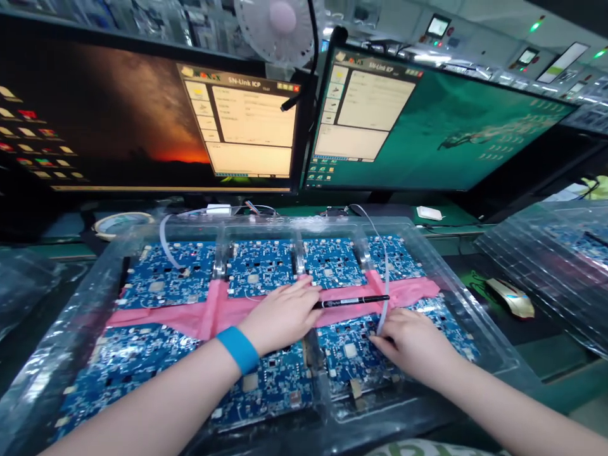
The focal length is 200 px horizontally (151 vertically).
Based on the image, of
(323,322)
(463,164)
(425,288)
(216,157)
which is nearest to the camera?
(323,322)

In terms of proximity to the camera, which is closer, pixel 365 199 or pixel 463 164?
pixel 463 164

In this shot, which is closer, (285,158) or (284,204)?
(285,158)

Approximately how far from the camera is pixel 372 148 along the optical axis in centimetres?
40.2

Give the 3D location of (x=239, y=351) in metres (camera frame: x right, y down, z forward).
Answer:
(-0.062, 0.162, 0.209)

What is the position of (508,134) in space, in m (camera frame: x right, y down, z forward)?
(0.453, -0.276, 0.392)

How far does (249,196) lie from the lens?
1.901 ft

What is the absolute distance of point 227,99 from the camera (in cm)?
29.9

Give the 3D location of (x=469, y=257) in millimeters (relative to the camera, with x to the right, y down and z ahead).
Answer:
(466, 110, 511)

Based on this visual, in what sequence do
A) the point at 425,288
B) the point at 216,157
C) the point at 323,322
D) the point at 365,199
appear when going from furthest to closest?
the point at 365,199, the point at 216,157, the point at 425,288, the point at 323,322

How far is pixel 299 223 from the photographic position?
0.422 metres

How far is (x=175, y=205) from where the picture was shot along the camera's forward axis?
0.548 metres

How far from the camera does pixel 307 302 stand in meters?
0.269

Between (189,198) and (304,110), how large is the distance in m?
0.359

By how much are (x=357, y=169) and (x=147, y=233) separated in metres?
0.448

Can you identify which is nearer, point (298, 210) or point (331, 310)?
point (331, 310)

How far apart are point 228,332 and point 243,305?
0.089m

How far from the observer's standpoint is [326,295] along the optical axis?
0.337 metres

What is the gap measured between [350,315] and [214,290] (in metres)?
0.212

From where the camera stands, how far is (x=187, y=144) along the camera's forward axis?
358mm

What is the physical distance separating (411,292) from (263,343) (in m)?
0.272

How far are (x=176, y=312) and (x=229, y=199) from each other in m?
0.357

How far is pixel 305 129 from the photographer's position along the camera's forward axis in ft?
1.155
